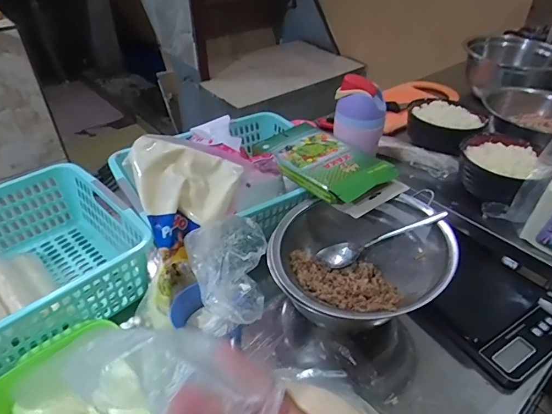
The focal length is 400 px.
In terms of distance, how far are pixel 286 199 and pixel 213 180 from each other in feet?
0.431

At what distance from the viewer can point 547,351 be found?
1.508ft

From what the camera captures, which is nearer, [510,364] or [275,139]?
[510,364]

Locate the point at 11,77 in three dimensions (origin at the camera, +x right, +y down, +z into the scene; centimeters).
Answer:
(-70.6, -34.7, 110.2)

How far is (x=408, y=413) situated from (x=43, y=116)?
1228 mm

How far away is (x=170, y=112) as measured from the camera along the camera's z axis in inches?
78.73

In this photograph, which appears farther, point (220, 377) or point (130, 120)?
point (130, 120)

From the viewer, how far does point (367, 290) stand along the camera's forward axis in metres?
0.452

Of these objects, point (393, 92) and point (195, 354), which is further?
point (393, 92)

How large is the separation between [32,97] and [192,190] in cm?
97.1

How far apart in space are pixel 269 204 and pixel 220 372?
31.8 centimetres

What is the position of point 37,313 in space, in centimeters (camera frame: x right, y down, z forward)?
(-25.9, 11.6, 44.7)

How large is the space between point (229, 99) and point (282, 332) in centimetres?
121.1

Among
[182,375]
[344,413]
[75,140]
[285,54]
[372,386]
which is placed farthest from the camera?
[75,140]

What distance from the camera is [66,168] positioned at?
1.955 feet

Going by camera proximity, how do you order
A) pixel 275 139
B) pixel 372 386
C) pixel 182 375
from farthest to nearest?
pixel 275 139 > pixel 372 386 > pixel 182 375

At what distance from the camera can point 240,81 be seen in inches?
66.08

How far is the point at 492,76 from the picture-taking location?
0.863 m

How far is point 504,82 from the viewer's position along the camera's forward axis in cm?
85.1

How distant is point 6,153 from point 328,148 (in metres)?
1.044

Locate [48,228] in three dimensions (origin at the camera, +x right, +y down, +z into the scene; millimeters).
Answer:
(-347, 33, 626)

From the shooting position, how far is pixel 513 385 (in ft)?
1.415

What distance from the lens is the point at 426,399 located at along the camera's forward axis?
17.15 inches
